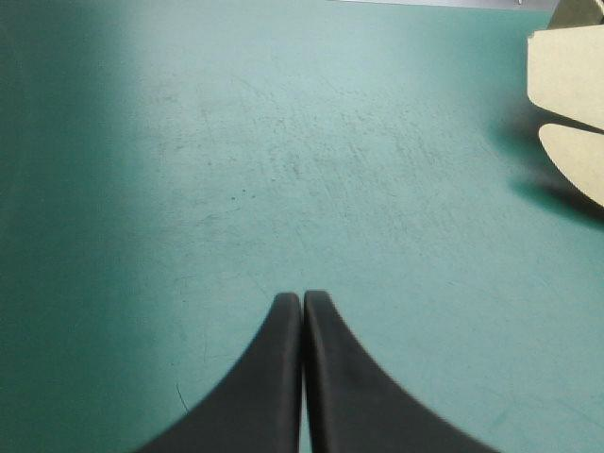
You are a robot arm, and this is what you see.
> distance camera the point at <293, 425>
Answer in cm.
6.8
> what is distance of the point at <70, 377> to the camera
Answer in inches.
9.6
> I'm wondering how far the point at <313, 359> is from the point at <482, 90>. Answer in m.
0.550
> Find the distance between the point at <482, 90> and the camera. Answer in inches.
22.3
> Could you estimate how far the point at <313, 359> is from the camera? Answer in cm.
9.0
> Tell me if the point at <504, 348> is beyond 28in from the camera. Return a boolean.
False
